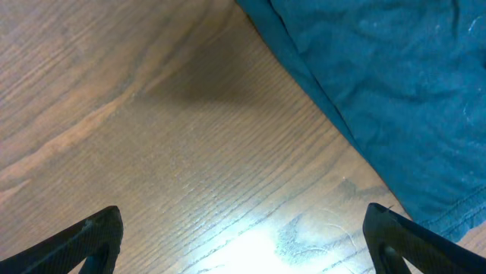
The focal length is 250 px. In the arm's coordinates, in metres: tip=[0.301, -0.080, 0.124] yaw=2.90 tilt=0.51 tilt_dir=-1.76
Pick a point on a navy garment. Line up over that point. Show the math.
Navy garment: at (383, 57)
Going straight down, the gripper lands at: (245, 184)
Gap right in the image ≈ 0.129 m
Gap up in the image ≈ 0.119 m
Image right, in the arm's axes = (cos(yaw), sin(yaw)) = (cos(2.90), sin(2.90)) = (-0.971, 0.239)
Image up, in the arm's axes = (-sin(yaw), cos(yaw)) = (-0.239, -0.971)
Move = gap right × image right + gap up × image up = 0.129 × (-0.971, 0.239) + 0.119 × (-0.239, -0.971) = (-0.154, -0.085) m
Goal = tip + move = (0.301, -0.080) + (-0.154, -0.085) = (0.147, -0.165) m
Length of the move = √((-0.154)² + (-0.085)²) = 0.176 m
Already lined up (within 0.02 m)? 0.176 ≥ 0.02, so no
